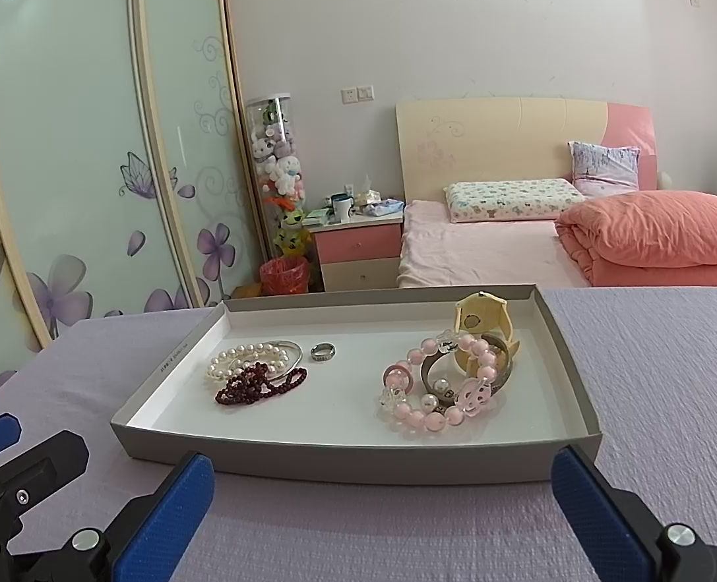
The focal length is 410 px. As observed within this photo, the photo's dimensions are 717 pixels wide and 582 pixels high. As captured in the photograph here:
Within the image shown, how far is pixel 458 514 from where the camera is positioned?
190mm

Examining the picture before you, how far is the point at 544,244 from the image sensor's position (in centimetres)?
142.8

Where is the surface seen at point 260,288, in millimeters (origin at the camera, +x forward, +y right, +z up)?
(2040, -497, 19)

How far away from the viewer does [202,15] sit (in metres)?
1.71

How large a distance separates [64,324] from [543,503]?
4.205 feet

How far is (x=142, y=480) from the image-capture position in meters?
0.24

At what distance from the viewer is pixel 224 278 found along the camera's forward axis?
6.462ft

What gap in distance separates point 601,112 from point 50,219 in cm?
252.7

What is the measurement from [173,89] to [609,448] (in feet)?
6.43

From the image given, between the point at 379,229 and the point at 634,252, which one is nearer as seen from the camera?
the point at 634,252

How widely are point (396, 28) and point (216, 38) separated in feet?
3.25

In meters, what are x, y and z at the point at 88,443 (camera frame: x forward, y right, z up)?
(0.283, -0.241, -0.126)

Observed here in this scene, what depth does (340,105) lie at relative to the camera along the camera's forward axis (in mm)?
2111

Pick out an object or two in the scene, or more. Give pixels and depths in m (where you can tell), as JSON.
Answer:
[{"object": "cream yellow watch", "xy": [484, 319], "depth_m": 0.343}, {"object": "silver ring", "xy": [324, 352]}, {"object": "shallow grey tray", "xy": [359, 467], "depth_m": 0.209}, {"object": "pink bead bracelet", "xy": [438, 411]}, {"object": "white pearl bracelet", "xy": [237, 360]}, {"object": "dark red bead string", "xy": [260, 385]}]

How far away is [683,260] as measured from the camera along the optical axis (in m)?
0.88

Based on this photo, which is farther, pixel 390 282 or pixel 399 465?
pixel 390 282

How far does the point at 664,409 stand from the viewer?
0.724ft

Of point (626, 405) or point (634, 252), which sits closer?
point (626, 405)
